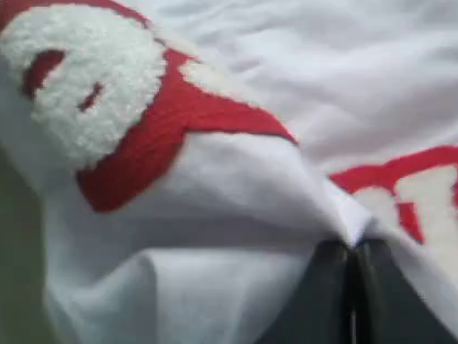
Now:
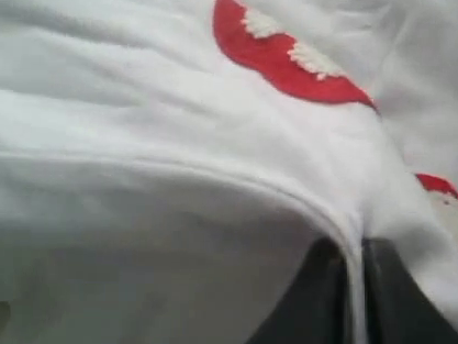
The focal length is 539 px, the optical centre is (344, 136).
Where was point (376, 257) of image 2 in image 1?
on the gripper
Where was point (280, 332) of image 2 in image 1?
on the gripper
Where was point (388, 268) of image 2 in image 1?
on the gripper
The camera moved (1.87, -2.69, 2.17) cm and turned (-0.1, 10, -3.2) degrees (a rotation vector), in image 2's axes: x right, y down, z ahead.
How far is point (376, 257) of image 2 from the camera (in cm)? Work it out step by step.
Same point in image 1: it moves with the camera, so can't triangulate
Depth by eye ≈ 10.4 cm
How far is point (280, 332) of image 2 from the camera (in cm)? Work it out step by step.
Same point in image 1: it moves with the camera, so can't triangulate
Depth by eye ≈ 8.0 cm
